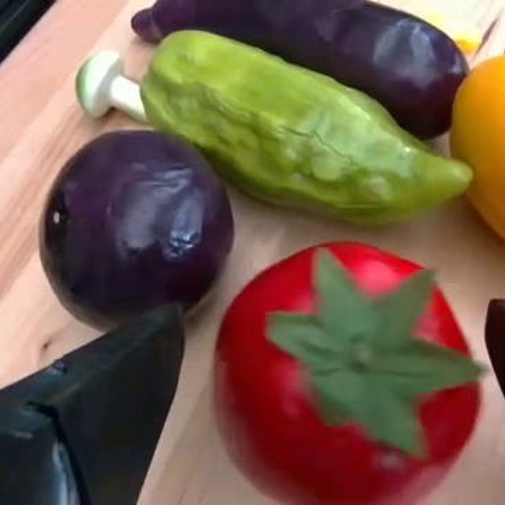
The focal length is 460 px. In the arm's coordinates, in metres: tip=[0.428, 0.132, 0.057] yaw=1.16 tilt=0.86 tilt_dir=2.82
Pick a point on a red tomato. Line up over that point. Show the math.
Red tomato: pixel (351, 371)
Spot straight below the gripper: (328, 331)
Gap right in the picture: about 0.005 m
Gap up in the picture: about -0.013 m
Picture right, in the arm's axes = (cos(yaw), sin(yaw)) = (cos(1.16), sin(1.16)) = (0.399, 0.917)
Picture up, in the arm's axes = (-sin(yaw), cos(yaw)) = (-0.917, 0.399)
Move = gap right * picture right + gap up * picture up = 0.005 * (0.399, 0.917) + (-0.013) * (-0.917, 0.399) = (0.014, -0.001) m
New position = tip + move = (0.428, 0.132) + (0.014, -0.001) = (0.442, 0.131) m
Length of the move = sqrt(0.014^2 + (-0.001)^2) = 0.014 m
Already lined up (within 0.02 m)? 0.014 < 0.02, so yes
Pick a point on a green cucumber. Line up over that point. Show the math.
Green cucumber: pixel (288, 133)
Spot straight below the gripper: (328, 331)
Gap right in the picture: about -0.009 m
Gap up in the picture: about 0.067 m
Picture right, in the arm's axes = (cos(yaw), sin(yaw)) = (cos(1.16), sin(1.16)) = (0.399, 0.917)
Picture up, in the arm's axes = (-sin(yaw), cos(yaw)) = (-0.917, 0.399)
Move = gap right * picture right + gap up * picture up = -0.009 * (0.399, 0.917) + 0.067 * (-0.917, 0.399) = (-0.065, 0.018) m
New position = tip + move = (0.428, 0.132) + (-0.065, 0.018) = (0.363, 0.150) m
Length of the move = sqrt((-0.065)^2 + 0.018^2) = 0.067 m
Already lined up (within 0.02 m)? 0.067 >= 0.02, so no
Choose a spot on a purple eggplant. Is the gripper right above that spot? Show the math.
Purple eggplant: pixel (316, 49)
Spot straight below the gripper: (328, 331)
Gap right in the picture: about 0.001 m
Gap up in the picture: about 0.115 m
Picture right, in the arm's axes = (cos(yaw), sin(yaw)) = (cos(1.16), sin(1.16)) = (0.399, 0.917)
Picture up, in the arm's axes = (-sin(yaw), cos(yaw)) = (-0.917, 0.399)
Move = gap right * picture right + gap up * picture up = 0.001 * (0.399, 0.917) + 0.115 * (-0.917, 0.399) = (-0.105, 0.047) m
New position = tip + move = (0.428, 0.132) + (-0.105, 0.047) = (0.323, 0.179) m
Length of the move = sqrt((-0.105)^2 + 0.047^2) = 0.115 m
Lined up (within 0.02 m)? 0.115 >= 0.02, so no
